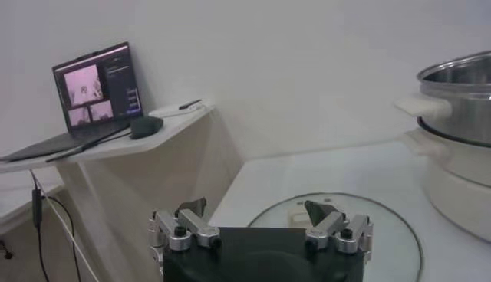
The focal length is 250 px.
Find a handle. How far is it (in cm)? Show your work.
Location: (420, 105)
Opposite edges: (394, 102), (451, 110)
Apparent size = sqrt((451 - 394)^2 + (110 - 102)^2) = 58 px
Physical size ≈ 8.2 cm
Distance from the camera = focal length * physical size / apparent size = 250 * 8.2 / 58 = 35.3 cm
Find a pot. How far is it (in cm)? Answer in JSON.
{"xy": [453, 106], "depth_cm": 31.8}
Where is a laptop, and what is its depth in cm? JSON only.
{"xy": [94, 78], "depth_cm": 85.4}
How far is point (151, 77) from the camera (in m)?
0.828
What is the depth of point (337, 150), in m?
0.720
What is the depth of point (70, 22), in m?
0.833
